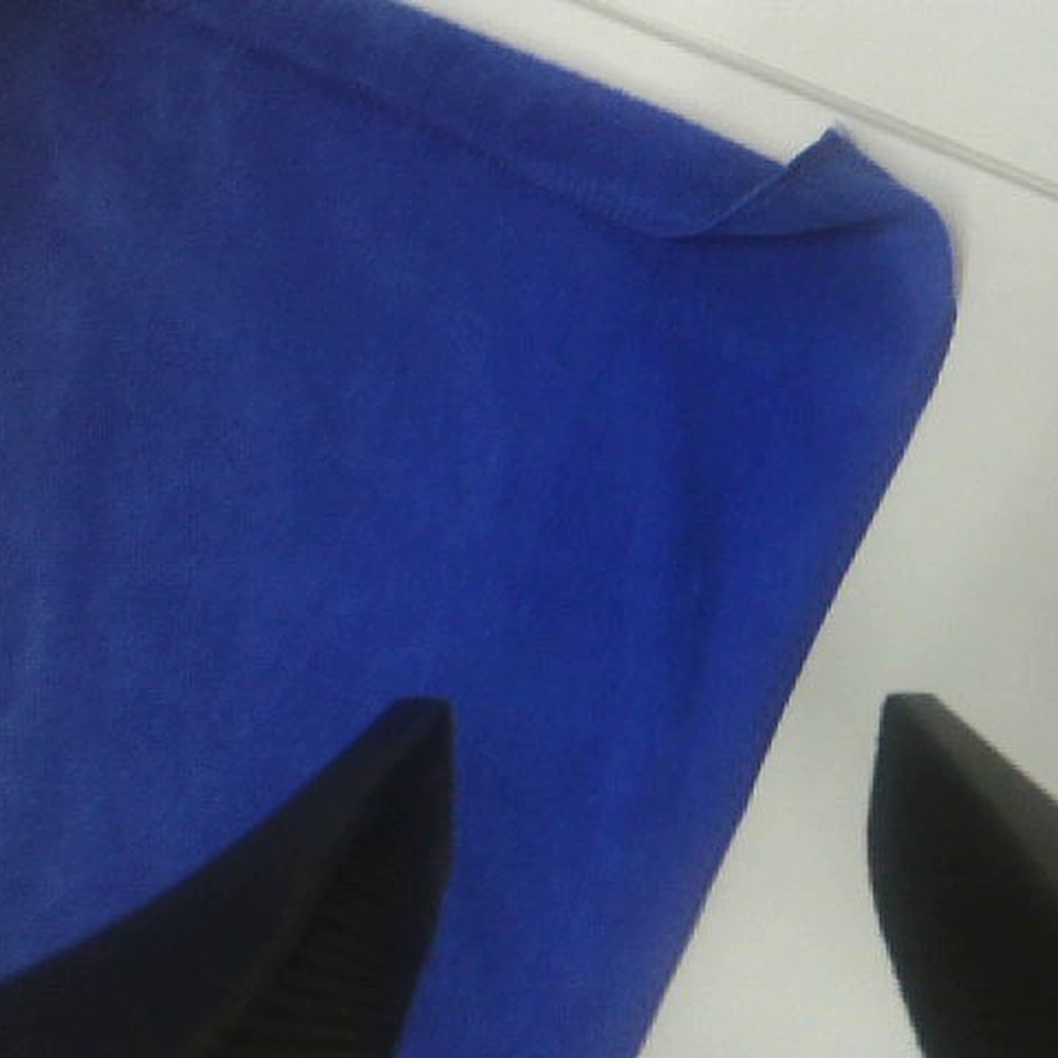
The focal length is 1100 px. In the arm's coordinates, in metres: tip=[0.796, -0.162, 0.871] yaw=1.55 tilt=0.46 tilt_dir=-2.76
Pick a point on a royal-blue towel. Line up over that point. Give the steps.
Royal-blue towel: at (402, 364)
Going straight down, the gripper lands at: (758, 658)
Offset right in the picture ≈ -0.091 m
Offset up in the picture ≈ 0.072 m
Picture right, in the arm's axes = (cos(yaw), sin(yaw)) = (cos(1.55), sin(1.55)) = (0.021, 1.000)
Picture up, in the arm's axes = (-sin(yaw), cos(yaw)) = (-1.000, 0.021)
Move = offset right · picture right + offset up · picture up = -0.091 · (0.021, 1.000) + 0.072 · (-1.000, 0.021) = (-0.074, -0.089) m
New position = tip + move = (0.796, -0.162) + (-0.074, -0.089) = (0.722, -0.251) m
Distance to move = √((-0.074)² + (-0.089)²) = 0.116 m
Already lined up (within 0.02 m)? 0.116 ≥ 0.02, so no
